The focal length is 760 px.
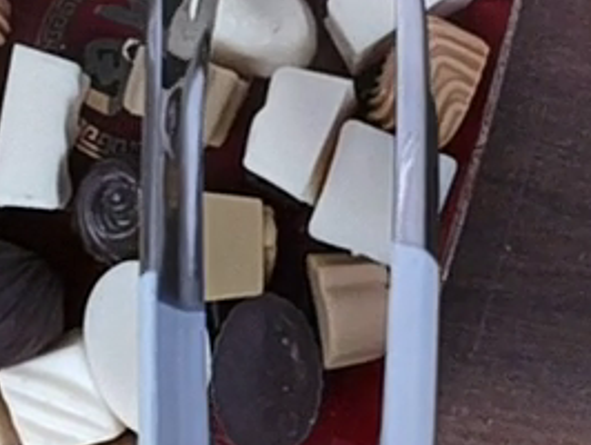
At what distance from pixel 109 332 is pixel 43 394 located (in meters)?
0.02

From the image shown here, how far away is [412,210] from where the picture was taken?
101 mm

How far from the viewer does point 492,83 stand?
0.16 m

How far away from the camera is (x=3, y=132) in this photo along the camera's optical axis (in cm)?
15.6

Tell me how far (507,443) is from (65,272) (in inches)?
4.69

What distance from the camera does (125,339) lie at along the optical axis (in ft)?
0.53

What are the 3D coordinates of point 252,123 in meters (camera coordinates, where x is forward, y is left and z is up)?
(0.159, 0.009, 0.021)

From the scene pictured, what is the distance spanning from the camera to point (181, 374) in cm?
9.6

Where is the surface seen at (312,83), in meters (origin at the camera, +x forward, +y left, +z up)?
(0.156, -0.004, 0.029)

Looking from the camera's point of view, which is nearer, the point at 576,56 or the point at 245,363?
the point at 245,363

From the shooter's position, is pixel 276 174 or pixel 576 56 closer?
pixel 276 174

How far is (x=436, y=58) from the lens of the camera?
15.4cm

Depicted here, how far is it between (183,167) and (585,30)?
0.434 ft

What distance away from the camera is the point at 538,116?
186 millimetres

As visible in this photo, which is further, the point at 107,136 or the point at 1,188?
the point at 107,136

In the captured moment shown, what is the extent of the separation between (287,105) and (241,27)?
0.076 feet

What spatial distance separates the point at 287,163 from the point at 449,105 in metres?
0.04

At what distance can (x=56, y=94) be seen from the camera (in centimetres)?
15.9

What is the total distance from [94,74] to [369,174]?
0.234 ft

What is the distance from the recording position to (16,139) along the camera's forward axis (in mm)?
157

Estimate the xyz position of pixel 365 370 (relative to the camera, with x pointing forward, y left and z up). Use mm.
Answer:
(173, -16, -34)
